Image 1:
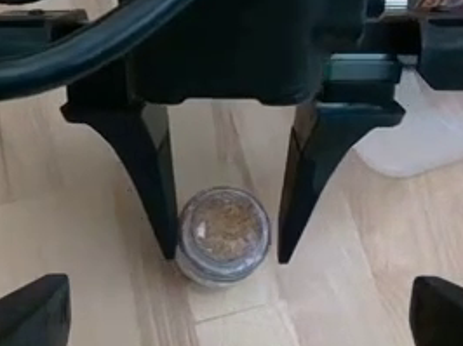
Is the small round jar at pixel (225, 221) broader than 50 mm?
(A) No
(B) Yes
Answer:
(A)
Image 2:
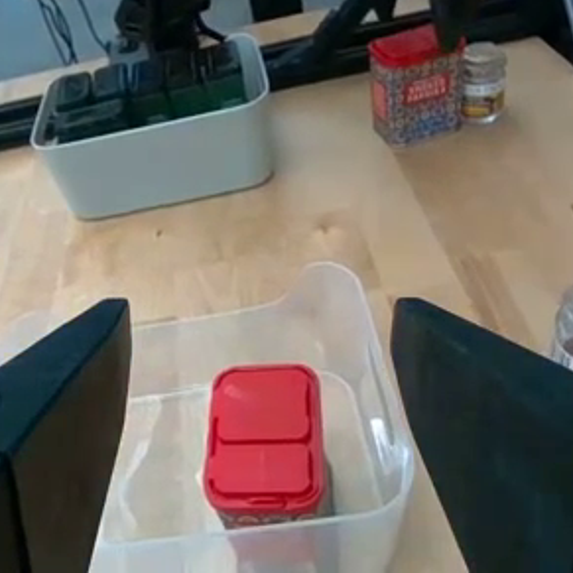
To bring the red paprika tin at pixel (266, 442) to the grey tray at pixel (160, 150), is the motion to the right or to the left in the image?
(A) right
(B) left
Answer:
(B)
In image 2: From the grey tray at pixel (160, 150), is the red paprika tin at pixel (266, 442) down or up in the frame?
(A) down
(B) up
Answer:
(A)
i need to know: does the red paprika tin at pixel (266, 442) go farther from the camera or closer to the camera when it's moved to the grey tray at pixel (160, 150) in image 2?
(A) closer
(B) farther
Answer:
(B)
